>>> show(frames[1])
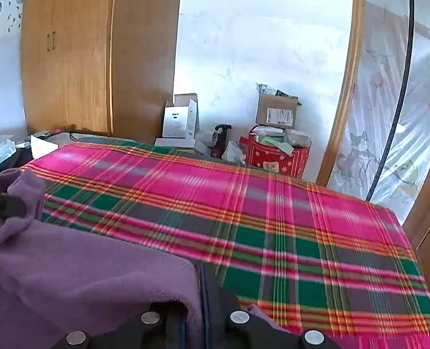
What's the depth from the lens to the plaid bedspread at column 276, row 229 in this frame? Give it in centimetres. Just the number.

31.6

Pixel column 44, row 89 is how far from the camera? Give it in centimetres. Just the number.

102.8

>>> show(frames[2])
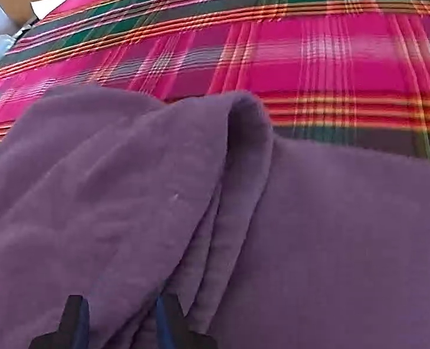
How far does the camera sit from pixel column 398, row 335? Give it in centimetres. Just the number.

11.6

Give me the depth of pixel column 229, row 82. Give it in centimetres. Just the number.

25.2

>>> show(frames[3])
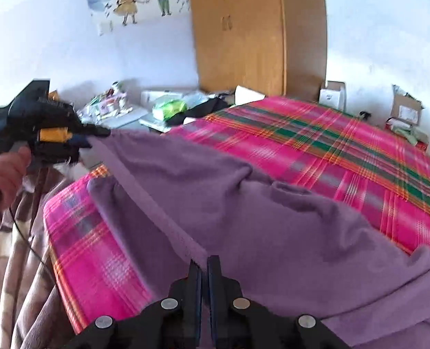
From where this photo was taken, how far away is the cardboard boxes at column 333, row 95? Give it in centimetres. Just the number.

121.7

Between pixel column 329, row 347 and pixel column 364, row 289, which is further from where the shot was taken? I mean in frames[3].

pixel column 364, row 289

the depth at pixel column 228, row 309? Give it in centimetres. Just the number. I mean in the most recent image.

7.2

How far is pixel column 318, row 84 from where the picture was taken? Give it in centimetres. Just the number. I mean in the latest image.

128.1

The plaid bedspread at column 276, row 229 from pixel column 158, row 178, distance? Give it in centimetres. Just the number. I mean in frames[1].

20.7

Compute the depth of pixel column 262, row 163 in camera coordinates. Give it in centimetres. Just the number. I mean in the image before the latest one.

16.7

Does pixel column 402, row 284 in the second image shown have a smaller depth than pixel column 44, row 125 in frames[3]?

Yes.

